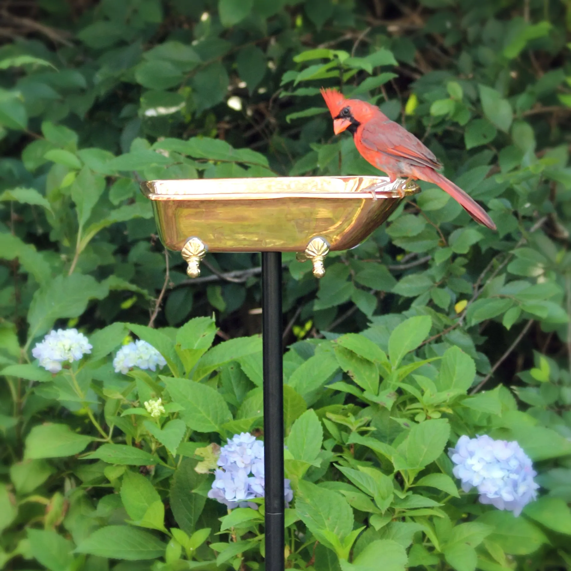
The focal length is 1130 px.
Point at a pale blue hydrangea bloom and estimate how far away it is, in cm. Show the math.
Pixel: (495, 472)
Edge pixels: (456, 445), (535, 498)
Apparent size = sqrt((535 - 456)**2 + (498 - 445)**2) = 95 px
True size ~ 10.1 cm
Depth = focal length * true size / apparent size = 1130 * 10.1 / 95 = 120.1 cm
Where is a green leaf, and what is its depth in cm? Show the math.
Pixel: (122, 543)
Edge pixels: (80, 542), (165, 546)
Apparent size = sqrt((165 - 80)**2 + (546 - 542)**2) = 85 px
True size ~ 9.1 cm
Depth = focal length * true size / apparent size = 1130 * 9.1 / 85 = 121.0 cm
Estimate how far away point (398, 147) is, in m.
1.28
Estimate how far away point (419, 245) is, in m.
1.51
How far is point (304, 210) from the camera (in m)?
1.05
